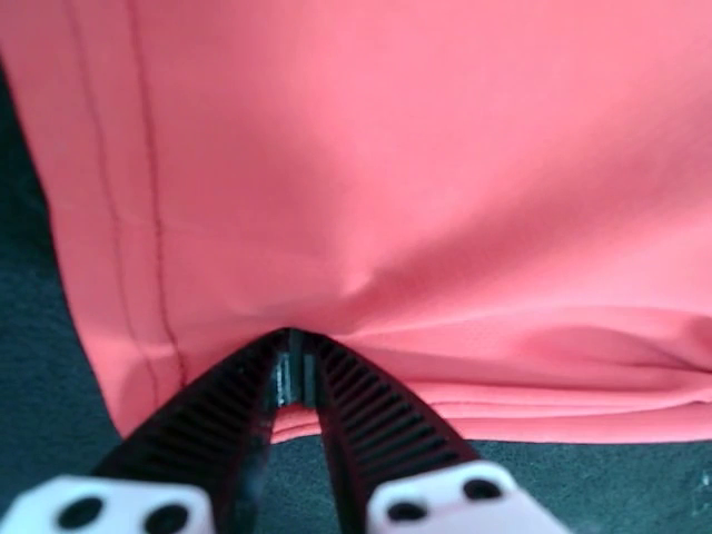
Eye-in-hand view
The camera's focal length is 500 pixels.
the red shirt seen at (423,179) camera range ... 12 centimetres
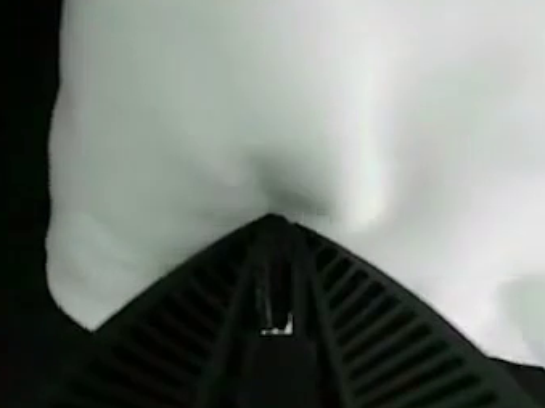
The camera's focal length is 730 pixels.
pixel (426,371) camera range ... 10 centimetres
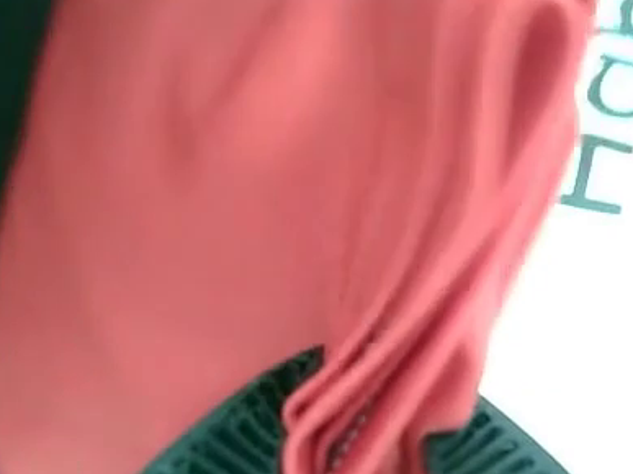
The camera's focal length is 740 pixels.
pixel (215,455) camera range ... 10 centimetres
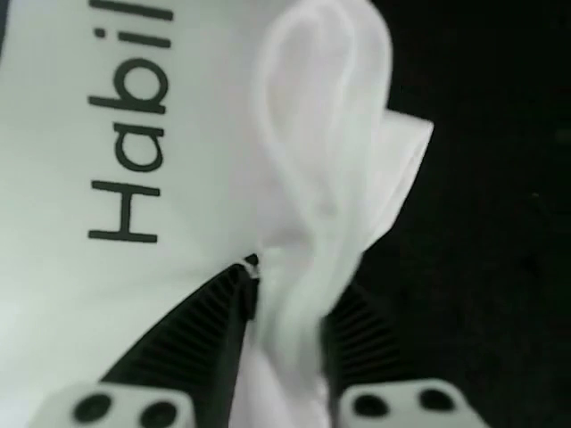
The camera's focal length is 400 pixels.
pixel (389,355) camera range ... 10 centimetres
